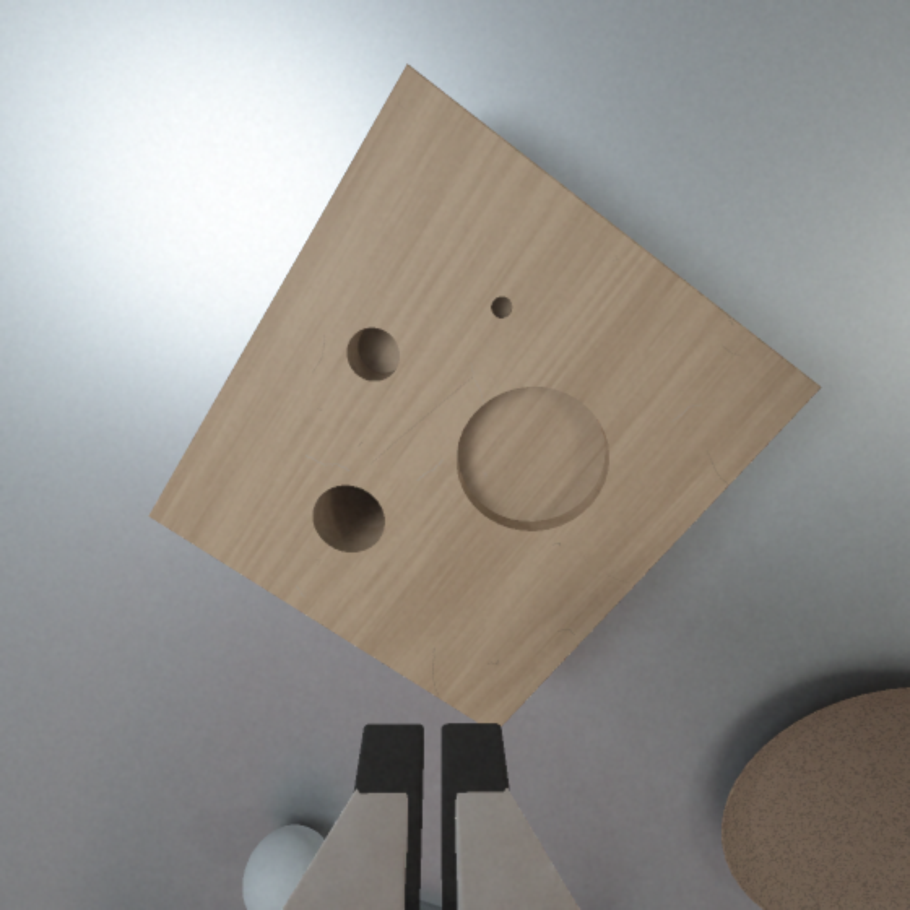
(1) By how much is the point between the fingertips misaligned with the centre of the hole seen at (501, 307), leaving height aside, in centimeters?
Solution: 6.9
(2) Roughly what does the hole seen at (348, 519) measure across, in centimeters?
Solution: 2.4
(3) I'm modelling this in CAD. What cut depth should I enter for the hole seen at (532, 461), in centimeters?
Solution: 0.7
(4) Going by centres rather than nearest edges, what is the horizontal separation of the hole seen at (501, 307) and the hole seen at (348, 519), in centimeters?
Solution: 8.1
